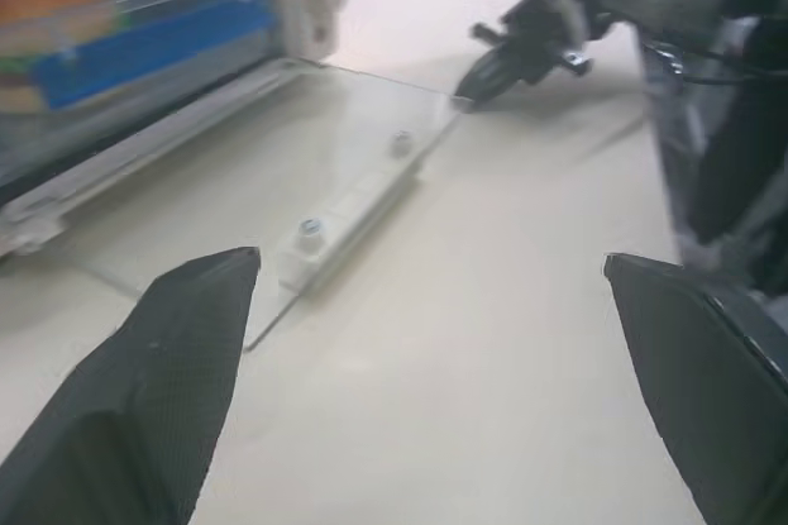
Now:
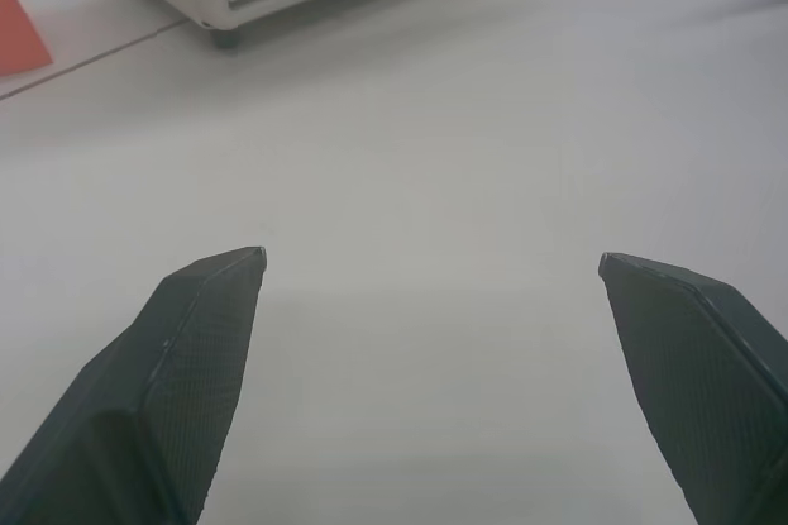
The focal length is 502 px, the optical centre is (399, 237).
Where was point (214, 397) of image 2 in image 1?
on the gripper
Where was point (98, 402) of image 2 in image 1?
on the gripper
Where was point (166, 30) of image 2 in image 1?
out of view
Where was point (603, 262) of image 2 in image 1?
on the gripper
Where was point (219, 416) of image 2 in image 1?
on the gripper
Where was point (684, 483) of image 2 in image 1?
on the gripper
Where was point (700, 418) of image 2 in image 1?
on the gripper
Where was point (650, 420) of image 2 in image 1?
on the gripper
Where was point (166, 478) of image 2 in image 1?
on the gripper
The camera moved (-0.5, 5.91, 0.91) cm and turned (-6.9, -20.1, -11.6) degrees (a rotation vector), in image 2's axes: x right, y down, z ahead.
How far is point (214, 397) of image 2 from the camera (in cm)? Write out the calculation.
Match in image 1: it moves with the camera, so can't triangulate
Estimated depth ≈ 7.3 cm
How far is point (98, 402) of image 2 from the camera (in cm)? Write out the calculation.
Match in image 1: it moves with the camera, so can't triangulate
Estimated depth ≈ 5.6 cm
